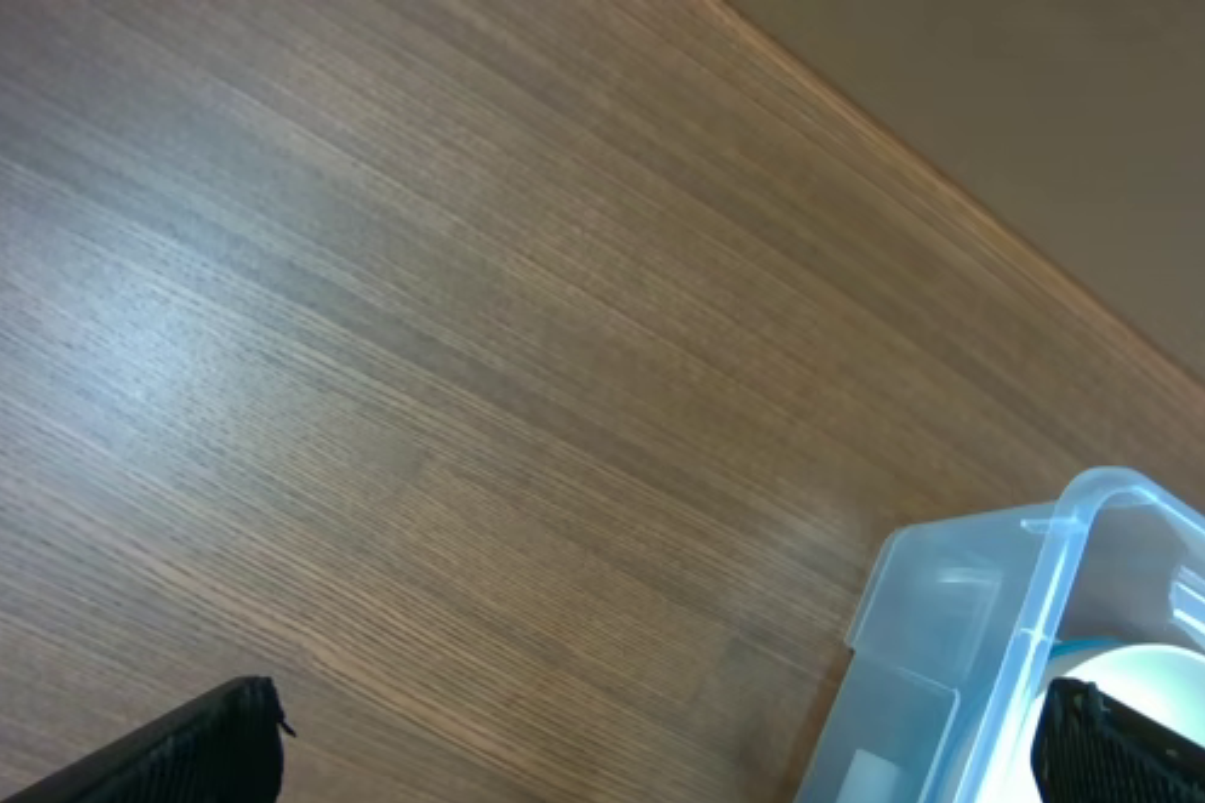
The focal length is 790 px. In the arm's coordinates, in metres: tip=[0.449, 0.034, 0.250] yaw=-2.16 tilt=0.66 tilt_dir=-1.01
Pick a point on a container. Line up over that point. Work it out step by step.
Container: pixel (1101, 566)
Where the gripper would land: (476, 594)
Gap right in the picture: about 0.273 m
Gap up in the picture: about 0.014 m
Picture right, in the arm's axes = (cos(yaw), sin(yaw)) = (cos(-2.16), sin(-2.16)) = (-0.556, -0.831)
Picture up, in the arm's axes = (-sin(yaw), cos(yaw)) = (0.831, -0.556)
Move = gap right * picture right + gap up * picture up = 0.273 * (-0.556, -0.831) + 0.014 * (0.831, -0.556) = (-0.140, -0.235) m
Target = tip + move = (0.449, 0.034) + (-0.140, -0.235) = (0.309, -0.201) m
Length of the move = sqrt((-0.140)^2 + (-0.235)^2) = 0.274 m
Lined up already (within 0.02 m)? 0.274 >= 0.02, so no
